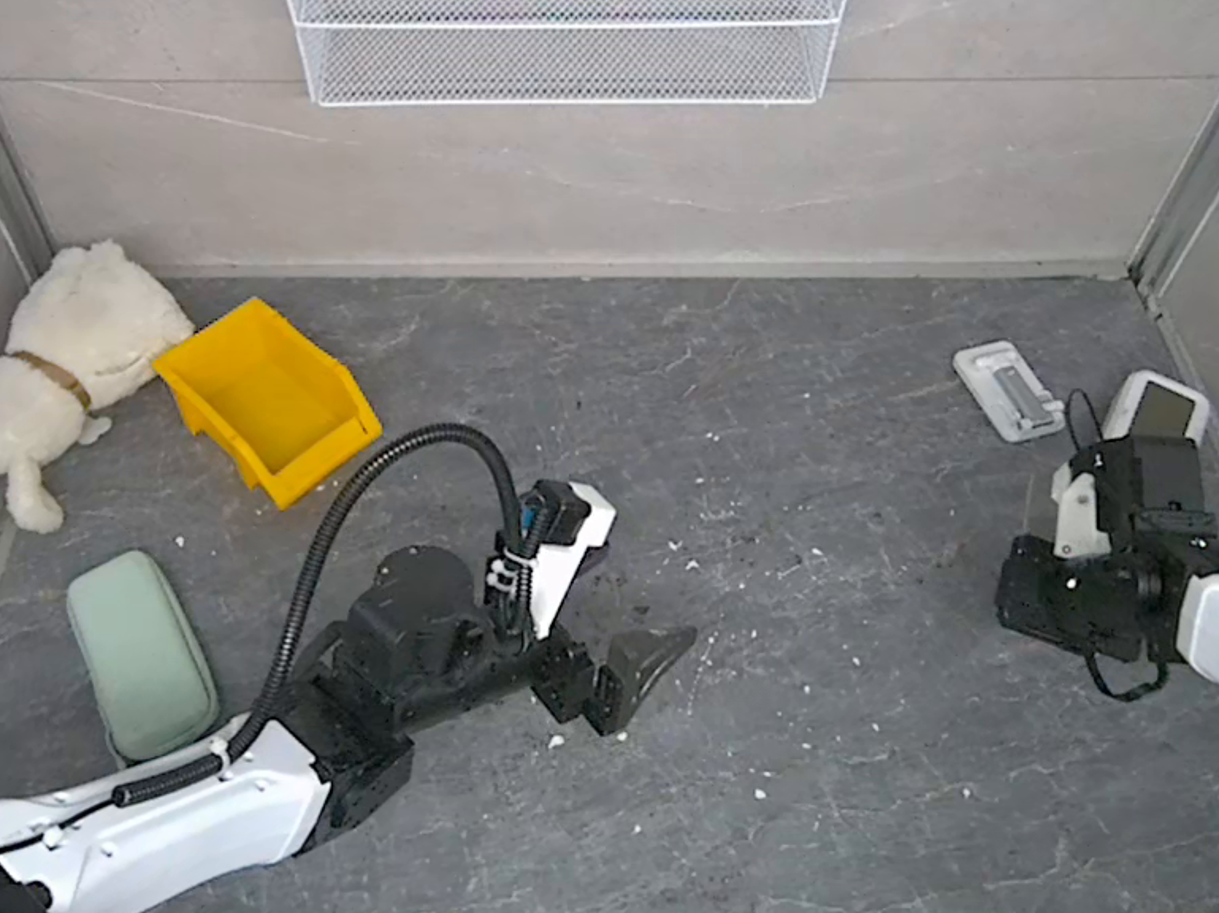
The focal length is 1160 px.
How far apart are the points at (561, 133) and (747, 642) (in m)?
0.519
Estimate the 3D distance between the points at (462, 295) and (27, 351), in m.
0.422
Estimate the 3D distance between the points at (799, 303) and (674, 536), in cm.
32.5
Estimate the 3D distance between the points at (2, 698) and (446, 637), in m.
0.498
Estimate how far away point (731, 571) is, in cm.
100.7
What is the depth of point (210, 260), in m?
1.266
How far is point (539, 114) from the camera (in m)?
1.134
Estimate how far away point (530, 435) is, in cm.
110.4
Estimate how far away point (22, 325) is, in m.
1.071
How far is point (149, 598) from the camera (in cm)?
94.6
